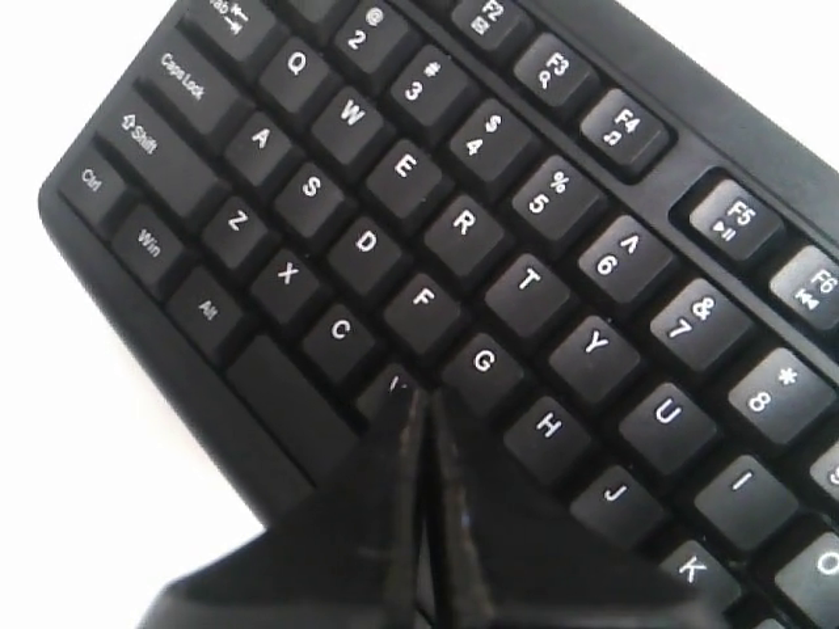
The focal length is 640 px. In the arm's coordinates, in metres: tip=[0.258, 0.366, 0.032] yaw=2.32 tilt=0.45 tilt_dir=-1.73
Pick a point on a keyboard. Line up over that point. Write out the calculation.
Keyboard: pixel (324, 203)
Going straight down, the gripper lands at: (455, 440)
Offset right in the picture ≈ -0.034 m
Offset up in the picture ≈ 0.053 m
Picture right, in the arm's axes = (cos(yaw), sin(yaw)) = (cos(2.32), sin(2.32)) = (-0.681, 0.732)
Picture up, in the arm's axes = (-sin(yaw), cos(yaw)) = (-0.732, -0.681)
Move = offset right × picture right + offset up × picture up = -0.034 × (-0.681, 0.732) + 0.053 × (-0.732, -0.681) = (-0.016, -0.061) m
Goal = tip + move = (0.258, 0.366) + (-0.016, -0.061) = (0.242, 0.305) m
Distance to move = √((-0.016)² + (-0.061)²) = 0.063 m
Already lined up (within 0.02 m)? 0.063 ≥ 0.02, so no
